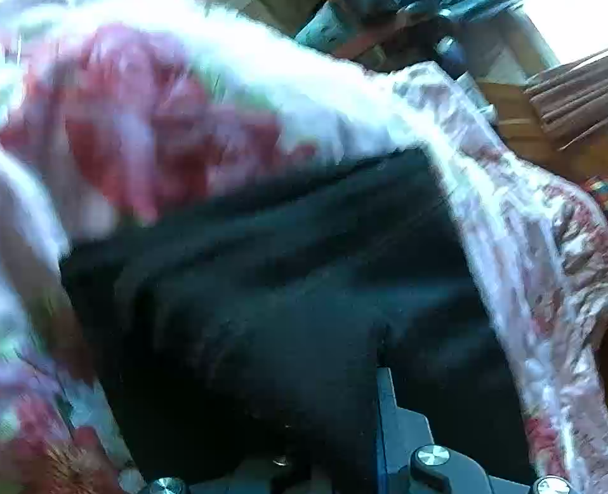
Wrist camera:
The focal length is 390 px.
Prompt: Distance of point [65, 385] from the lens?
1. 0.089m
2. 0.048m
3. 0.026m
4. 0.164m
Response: 1. 0.089m

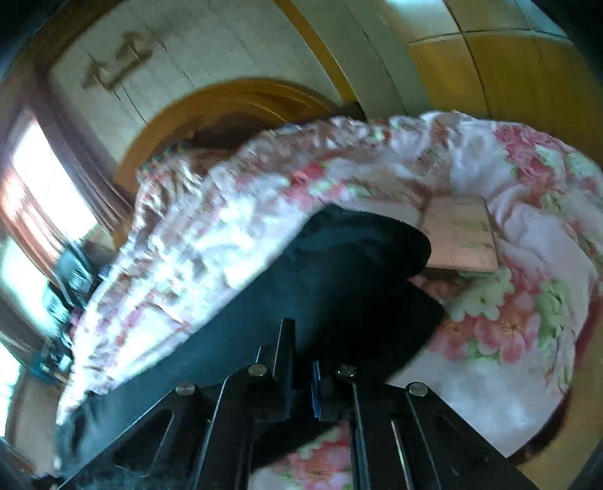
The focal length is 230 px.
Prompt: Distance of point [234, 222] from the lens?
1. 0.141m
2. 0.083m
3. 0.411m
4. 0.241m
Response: 3. 0.411m

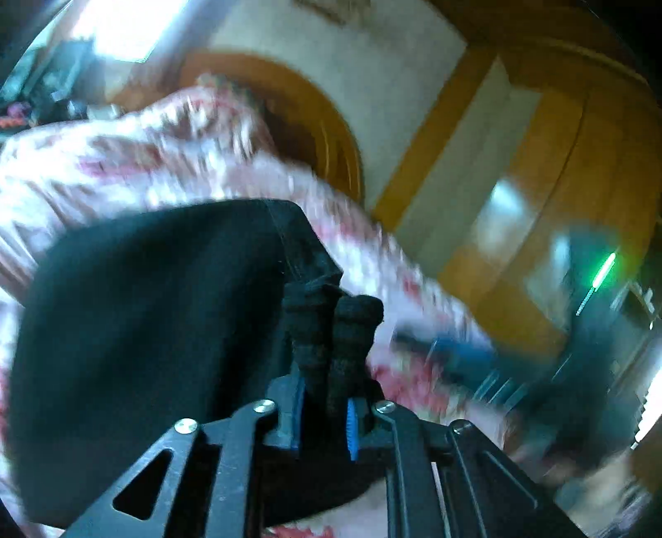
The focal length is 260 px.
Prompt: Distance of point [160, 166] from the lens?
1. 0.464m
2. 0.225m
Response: 1. 0.464m

